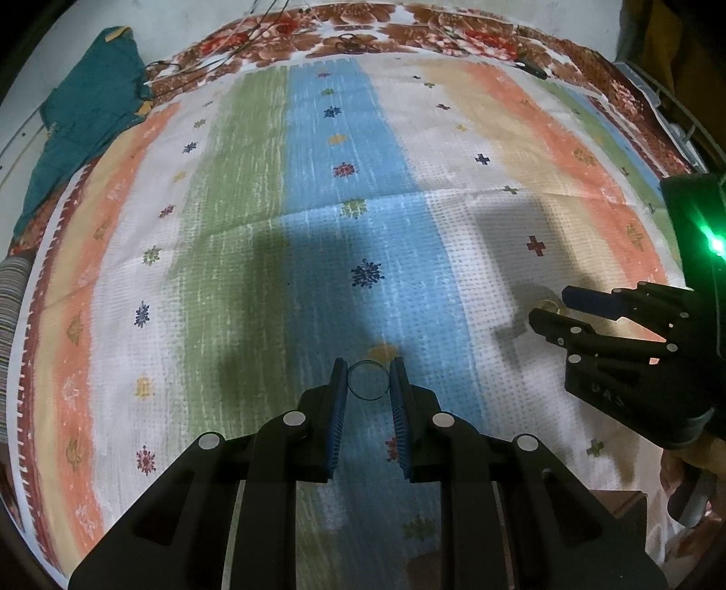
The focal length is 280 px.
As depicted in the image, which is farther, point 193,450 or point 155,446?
point 155,446

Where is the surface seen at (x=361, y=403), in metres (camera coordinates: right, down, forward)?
(-0.004, 0.062, 0.159)

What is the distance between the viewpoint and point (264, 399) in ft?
0.512

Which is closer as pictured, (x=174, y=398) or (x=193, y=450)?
(x=193, y=450)

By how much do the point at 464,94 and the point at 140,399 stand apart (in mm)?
516

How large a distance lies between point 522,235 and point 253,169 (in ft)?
0.841

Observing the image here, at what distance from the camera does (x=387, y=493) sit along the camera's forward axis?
0.444 feet

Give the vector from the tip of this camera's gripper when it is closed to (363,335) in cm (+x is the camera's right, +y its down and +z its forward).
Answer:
(-0.3, -1.2, 4.5)

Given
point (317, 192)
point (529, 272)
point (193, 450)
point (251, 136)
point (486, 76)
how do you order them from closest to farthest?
point (193, 450)
point (529, 272)
point (317, 192)
point (251, 136)
point (486, 76)

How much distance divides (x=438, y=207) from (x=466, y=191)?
0.036 metres

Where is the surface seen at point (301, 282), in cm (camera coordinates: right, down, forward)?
(-4.6, -1.2, 19.0)

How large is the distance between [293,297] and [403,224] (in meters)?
0.098

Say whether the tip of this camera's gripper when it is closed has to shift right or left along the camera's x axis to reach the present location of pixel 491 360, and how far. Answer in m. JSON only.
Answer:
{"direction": "right", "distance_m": 0.081}

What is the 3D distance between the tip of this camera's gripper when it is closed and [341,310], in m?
0.061

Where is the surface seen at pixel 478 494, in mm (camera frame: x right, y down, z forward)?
(24, 42, 46)

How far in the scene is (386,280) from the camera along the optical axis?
0.190 metres

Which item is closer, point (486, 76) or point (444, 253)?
point (444, 253)

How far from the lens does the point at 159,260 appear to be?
0.194m

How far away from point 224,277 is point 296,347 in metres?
0.080

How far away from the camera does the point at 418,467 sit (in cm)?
6.1

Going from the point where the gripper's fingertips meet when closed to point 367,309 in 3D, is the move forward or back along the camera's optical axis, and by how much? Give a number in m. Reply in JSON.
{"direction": "forward", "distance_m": 0.052}

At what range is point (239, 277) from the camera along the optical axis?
0.189m

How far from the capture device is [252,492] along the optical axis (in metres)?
0.044

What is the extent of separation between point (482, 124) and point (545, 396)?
1.002 feet

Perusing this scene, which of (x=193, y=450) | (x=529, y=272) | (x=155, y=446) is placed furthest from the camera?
(x=529, y=272)

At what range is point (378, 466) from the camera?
0.469 feet

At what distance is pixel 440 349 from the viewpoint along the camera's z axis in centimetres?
17.2
